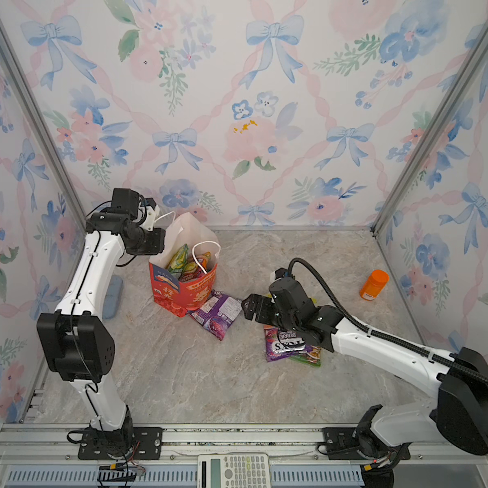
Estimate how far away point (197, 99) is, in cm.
89.6
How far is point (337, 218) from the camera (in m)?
1.25
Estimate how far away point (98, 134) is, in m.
0.96
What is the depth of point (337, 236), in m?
1.21
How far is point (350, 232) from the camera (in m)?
1.23
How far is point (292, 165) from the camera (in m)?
1.06
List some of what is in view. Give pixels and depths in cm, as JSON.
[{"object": "orange bottle", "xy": [377, 281], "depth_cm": 95.0}]
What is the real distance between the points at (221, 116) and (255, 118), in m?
0.11
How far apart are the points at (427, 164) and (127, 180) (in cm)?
101.4
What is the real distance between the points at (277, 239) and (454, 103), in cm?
65.7
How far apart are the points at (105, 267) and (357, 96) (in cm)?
85.3
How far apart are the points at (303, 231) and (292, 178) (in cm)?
23.4
